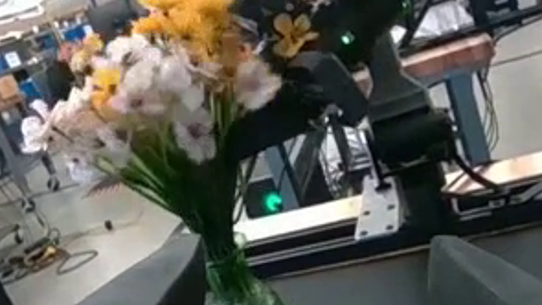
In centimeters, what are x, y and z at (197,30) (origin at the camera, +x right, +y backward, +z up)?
(-4.9, -40.0, 8.1)

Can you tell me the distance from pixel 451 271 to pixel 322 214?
0.74 meters

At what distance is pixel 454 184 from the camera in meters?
0.71

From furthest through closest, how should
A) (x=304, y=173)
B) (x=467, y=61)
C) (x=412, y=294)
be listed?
1. (x=304, y=173)
2. (x=467, y=61)
3. (x=412, y=294)

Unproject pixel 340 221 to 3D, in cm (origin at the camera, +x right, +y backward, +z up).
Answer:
(9.1, -77.2, -8.9)

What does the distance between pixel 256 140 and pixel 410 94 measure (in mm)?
243

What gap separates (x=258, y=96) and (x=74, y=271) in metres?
4.05

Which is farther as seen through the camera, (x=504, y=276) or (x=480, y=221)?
(x=480, y=221)

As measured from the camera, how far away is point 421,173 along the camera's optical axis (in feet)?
2.11

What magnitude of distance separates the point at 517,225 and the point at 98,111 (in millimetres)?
456

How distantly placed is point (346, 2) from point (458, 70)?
1186mm

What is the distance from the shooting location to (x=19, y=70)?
17.903 ft

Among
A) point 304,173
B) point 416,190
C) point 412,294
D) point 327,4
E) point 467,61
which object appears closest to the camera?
point 327,4

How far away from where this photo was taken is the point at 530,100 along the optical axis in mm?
3548

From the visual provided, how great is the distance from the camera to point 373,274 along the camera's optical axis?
25.36 inches

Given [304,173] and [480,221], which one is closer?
[480,221]

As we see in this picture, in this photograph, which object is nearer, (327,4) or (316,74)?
(316,74)

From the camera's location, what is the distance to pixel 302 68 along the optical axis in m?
0.40

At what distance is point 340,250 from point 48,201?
5.91m

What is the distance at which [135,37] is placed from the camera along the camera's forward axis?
388mm

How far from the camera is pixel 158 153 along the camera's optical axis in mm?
424

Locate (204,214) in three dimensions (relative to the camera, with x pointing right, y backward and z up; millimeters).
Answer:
(-51, -462, -48)

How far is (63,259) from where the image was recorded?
4435 mm
